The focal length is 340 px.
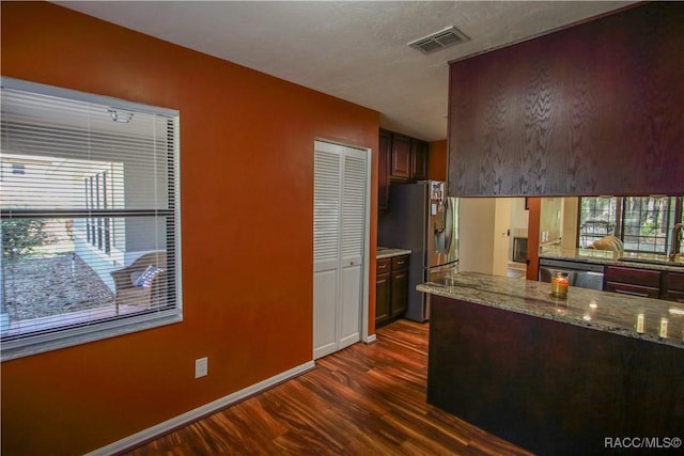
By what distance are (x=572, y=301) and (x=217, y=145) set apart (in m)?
2.46

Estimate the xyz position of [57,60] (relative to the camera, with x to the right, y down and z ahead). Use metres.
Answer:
(-1.43, -0.84, 1.71)

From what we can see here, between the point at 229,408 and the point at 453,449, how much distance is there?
1.51 meters

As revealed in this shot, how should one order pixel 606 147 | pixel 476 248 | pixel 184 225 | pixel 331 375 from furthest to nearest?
pixel 476 248, pixel 331 375, pixel 184 225, pixel 606 147

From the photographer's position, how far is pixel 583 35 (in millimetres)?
1785

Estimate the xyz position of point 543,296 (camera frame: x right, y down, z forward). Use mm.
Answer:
(1271, 432, 2148)

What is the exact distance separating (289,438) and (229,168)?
5.89 ft

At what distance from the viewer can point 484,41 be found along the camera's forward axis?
1.99m

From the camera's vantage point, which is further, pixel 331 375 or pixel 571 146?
pixel 331 375

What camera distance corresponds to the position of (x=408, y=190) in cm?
414

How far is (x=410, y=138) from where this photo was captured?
4586 millimetres

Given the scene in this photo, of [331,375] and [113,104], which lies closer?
[113,104]

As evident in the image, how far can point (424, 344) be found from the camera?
3557 millimetres

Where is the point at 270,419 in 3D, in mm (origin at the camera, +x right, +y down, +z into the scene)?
(-478, 1287, 2291)

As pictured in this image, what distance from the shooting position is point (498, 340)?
6.91ft

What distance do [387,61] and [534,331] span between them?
191 centimetres

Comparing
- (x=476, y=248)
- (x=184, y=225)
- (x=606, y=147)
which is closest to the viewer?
(x=606, y=147)

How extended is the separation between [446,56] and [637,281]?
2920mm

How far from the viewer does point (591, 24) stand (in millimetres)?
1753

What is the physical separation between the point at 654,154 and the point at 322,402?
2488 mm

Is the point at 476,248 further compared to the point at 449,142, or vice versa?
the point at 476,248

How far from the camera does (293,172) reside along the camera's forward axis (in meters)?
2.76

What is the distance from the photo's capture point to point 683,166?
5.17 feet
